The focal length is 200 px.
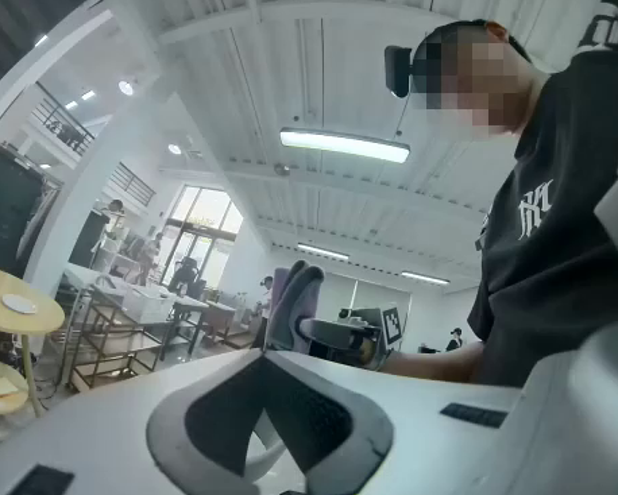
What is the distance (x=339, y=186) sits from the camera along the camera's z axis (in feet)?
8.231

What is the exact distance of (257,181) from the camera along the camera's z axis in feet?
10.024

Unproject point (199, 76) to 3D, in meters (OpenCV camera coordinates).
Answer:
(-0.983, -1.691, 1.441)

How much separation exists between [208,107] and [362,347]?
256.1 cm

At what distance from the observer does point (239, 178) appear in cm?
300.1

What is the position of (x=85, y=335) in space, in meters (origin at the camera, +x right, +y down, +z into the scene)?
(-1.364, 0.573, 0.752)

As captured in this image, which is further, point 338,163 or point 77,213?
point 338,163

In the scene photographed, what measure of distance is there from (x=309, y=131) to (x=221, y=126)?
1.212 metres

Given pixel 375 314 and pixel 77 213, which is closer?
pixel 375 314

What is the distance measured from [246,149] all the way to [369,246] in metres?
2.973

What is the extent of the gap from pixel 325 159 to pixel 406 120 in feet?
3.243

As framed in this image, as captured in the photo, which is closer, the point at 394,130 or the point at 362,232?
the point at 394,130

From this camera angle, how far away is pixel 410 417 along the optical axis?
52 mm

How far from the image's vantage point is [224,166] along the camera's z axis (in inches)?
100.93

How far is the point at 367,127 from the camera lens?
1.779 metres

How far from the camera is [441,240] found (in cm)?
333.6

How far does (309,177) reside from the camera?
2.533 metres
